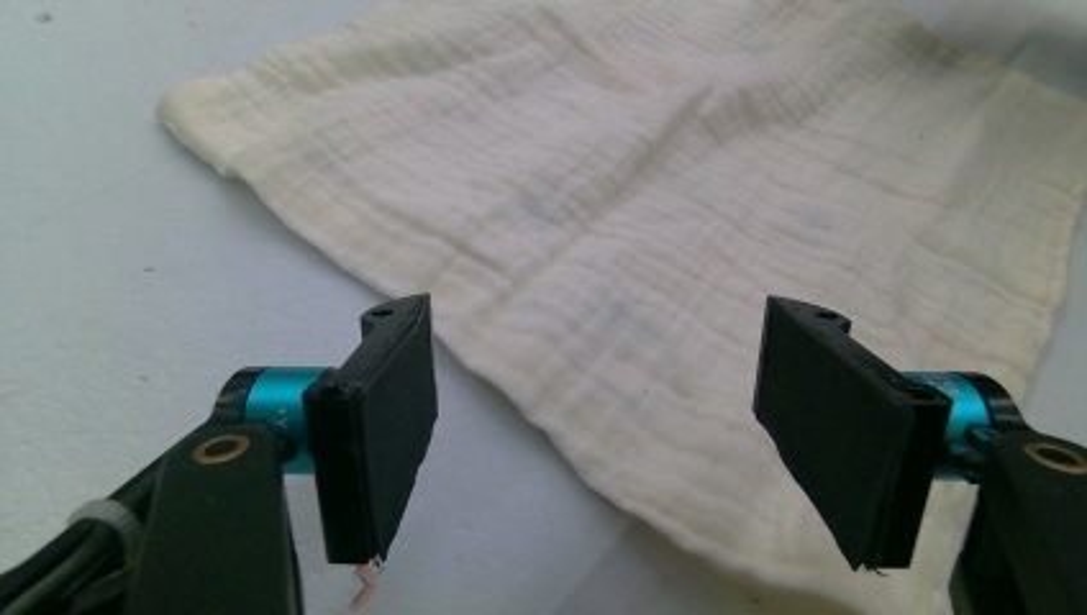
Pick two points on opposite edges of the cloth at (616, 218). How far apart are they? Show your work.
True size ≈ 30.2 cm
Opposite edges: (227, 74), (1030, 372)
Apparent size = √((1030 − 227)² + (372 − 74)²) = 857 px
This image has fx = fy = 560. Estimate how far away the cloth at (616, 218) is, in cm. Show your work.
Distance = focal length × true size / apparent size = 560 × 30.2 / 857 = 19.7 cm
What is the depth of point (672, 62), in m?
0.252
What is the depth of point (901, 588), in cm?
13.0
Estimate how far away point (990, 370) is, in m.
0.168
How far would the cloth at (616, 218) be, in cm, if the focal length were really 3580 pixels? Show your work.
Distance = focal length × true size / apparent size = 3580 × 30.2 / 857 = 126.2 cm
